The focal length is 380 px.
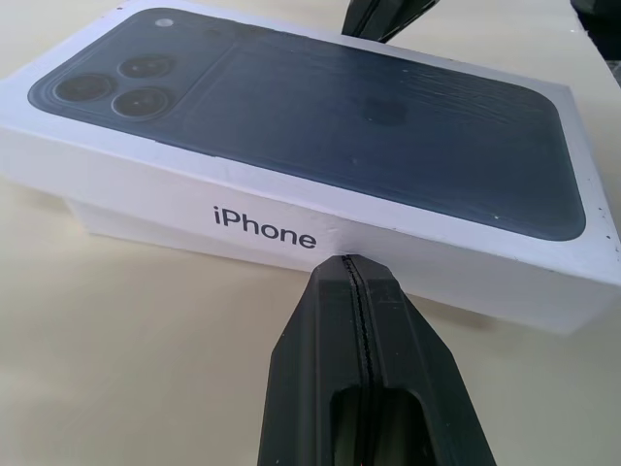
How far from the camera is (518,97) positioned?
0.134m

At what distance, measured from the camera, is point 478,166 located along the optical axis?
0.345 feet

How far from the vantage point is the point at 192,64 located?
0.124 m

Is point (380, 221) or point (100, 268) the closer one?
point (380, 221)

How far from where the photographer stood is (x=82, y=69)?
0.383 ft

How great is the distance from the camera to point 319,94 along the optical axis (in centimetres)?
11.9

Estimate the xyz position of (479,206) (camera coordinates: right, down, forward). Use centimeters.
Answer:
(4.2, -0.7, 9.5)

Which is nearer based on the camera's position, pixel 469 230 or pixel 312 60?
pixel 469 230

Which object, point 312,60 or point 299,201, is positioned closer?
point 299,201

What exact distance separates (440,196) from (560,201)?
1.36 inches

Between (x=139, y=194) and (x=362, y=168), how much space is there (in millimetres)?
60

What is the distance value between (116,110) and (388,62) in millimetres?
93

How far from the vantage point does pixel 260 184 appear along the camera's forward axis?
0.298ft

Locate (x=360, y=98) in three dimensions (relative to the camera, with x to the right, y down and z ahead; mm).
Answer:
(16, -43, 121)

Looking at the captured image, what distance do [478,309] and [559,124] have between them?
0.072 meters

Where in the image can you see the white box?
[126, 225]

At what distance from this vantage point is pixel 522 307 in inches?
3.86

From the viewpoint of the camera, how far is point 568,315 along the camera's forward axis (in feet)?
0.316
